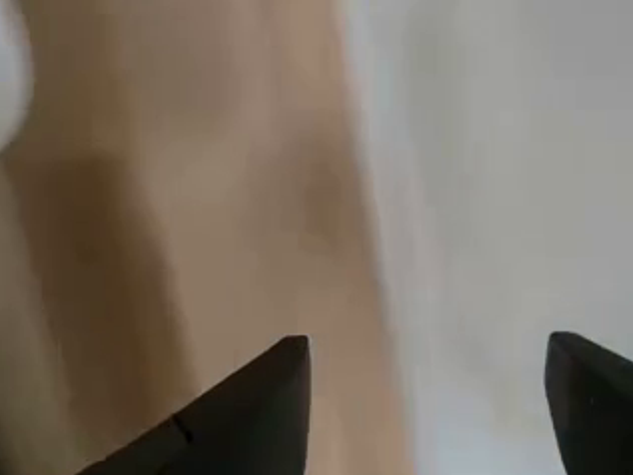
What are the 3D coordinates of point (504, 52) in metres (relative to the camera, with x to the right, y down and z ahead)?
(0.052, -0.051, 0.176)

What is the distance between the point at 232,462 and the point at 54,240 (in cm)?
16.0

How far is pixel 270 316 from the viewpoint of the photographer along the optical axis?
204 mm

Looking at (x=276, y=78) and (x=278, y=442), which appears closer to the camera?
(x=278, y=442)

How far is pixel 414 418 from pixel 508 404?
0.099ft

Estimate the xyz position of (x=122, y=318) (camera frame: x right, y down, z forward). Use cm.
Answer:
(-6.1, 2.6, 21.1)

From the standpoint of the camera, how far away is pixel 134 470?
64 mm

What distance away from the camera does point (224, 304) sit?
0.205m

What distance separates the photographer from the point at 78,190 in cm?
20.4

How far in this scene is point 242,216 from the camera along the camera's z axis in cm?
19.8

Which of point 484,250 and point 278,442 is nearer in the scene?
point 278,442

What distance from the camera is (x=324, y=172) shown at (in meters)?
0.192

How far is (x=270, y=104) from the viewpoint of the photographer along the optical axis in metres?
0.190

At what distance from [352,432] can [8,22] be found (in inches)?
6.32

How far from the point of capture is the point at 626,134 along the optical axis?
0.577ft

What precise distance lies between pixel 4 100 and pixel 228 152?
0.062 m

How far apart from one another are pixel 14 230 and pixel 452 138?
0.125 m

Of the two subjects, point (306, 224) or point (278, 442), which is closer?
point (278, 442)

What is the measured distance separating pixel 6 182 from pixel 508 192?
140 mm

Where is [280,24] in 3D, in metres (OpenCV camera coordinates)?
(-0.010, -0.060, 0.185)

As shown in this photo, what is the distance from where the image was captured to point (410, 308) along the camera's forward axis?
7.75 inches
